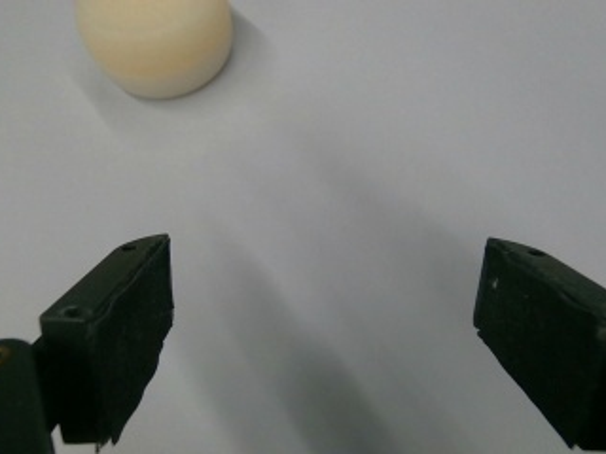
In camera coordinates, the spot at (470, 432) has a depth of 5.3 in.
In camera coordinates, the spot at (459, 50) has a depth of 7.7 in.
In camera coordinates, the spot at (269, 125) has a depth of 7.1 in.
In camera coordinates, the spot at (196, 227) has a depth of 6.3 in.
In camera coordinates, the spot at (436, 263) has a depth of 6.1 in.
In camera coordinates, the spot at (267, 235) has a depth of 6.3 in.
